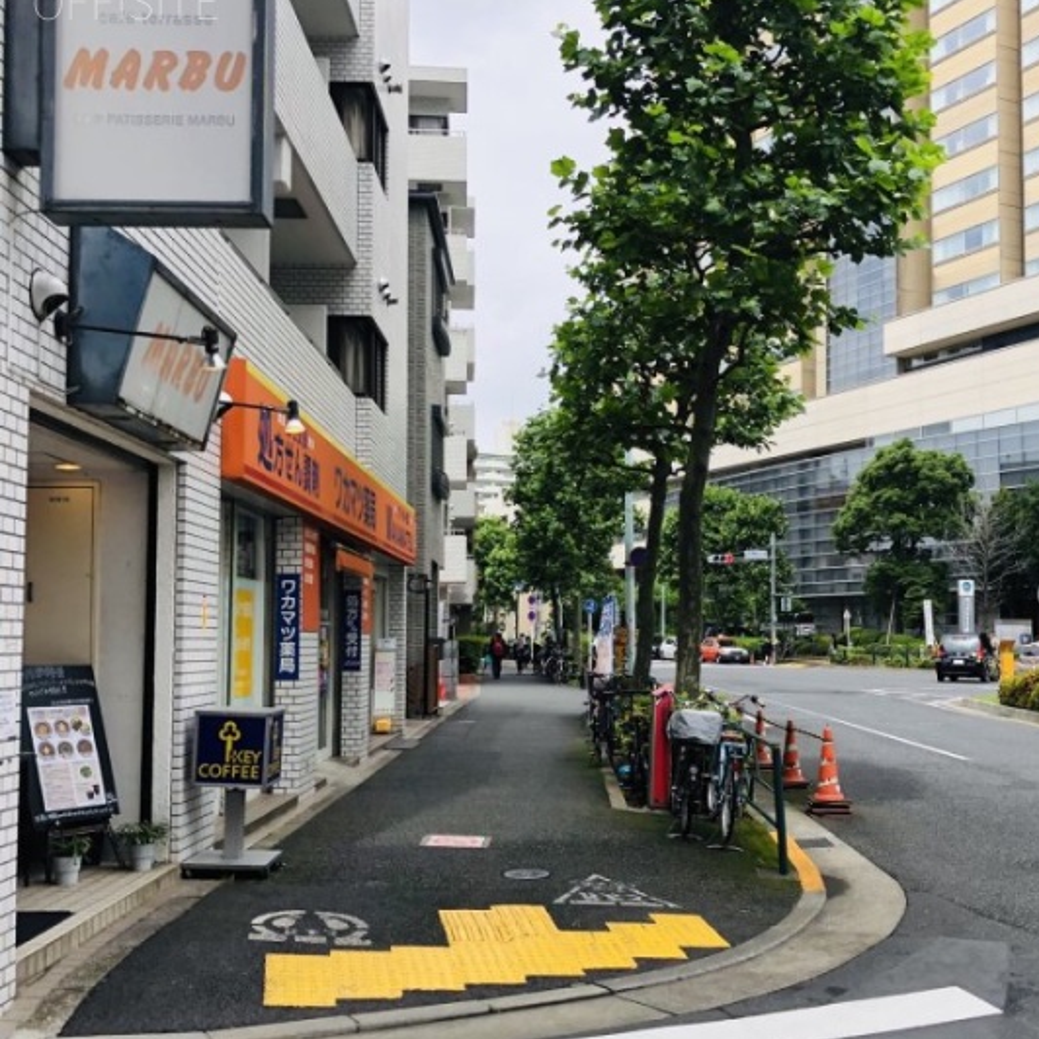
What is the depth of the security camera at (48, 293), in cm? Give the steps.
Edge pixels: (41, 268), (41, 324)
Actual size ~ 27.8 cm
Size in the image = 324 - 268 = 56 px
Focal length ~ 1240 px
Depth = focal length * actual size / size in the image = 1240 * 27.8 / 56 = 615.6 cm
